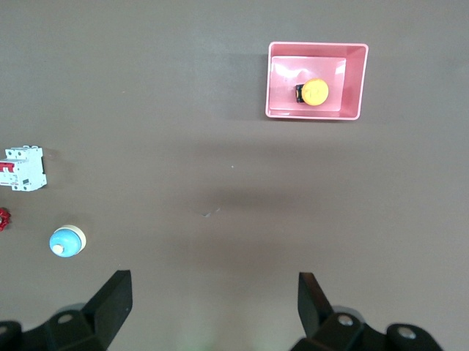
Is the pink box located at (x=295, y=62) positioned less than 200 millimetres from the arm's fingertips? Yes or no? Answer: no
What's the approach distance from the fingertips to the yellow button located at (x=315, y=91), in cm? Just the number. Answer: 26.9
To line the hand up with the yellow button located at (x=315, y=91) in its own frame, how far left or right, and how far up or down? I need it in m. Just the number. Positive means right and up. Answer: (0.129, 0.155)
